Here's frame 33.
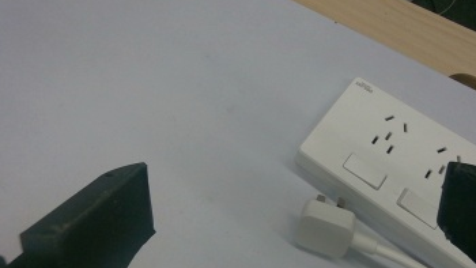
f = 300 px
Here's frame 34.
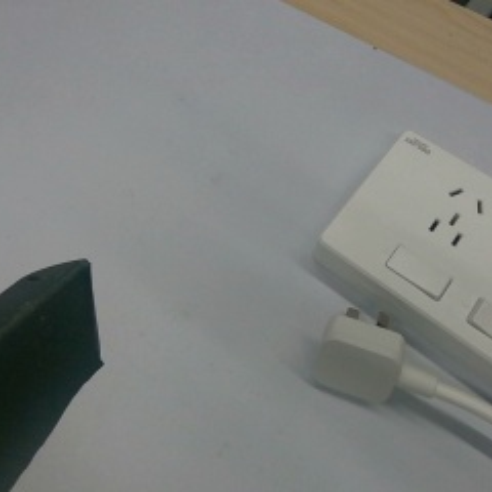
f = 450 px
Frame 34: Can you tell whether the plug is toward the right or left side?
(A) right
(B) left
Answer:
A
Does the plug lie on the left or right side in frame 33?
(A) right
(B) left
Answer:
A
